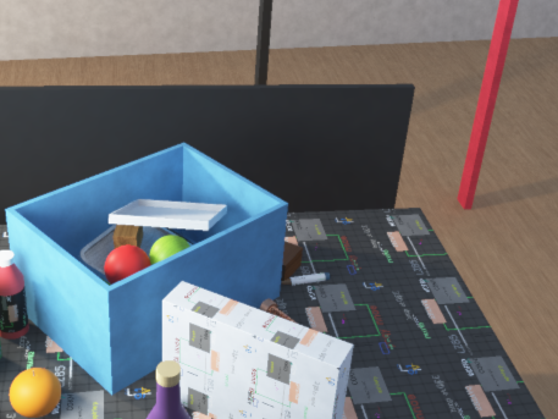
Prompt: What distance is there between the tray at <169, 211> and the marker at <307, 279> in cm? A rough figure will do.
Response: 32

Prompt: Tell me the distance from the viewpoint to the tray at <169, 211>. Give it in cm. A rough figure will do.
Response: 158

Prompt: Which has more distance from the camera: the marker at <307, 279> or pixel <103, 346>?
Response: marker at <307, 279>

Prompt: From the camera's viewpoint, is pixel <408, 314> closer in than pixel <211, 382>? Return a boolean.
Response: false

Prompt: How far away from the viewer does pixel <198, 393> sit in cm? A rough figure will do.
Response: 136

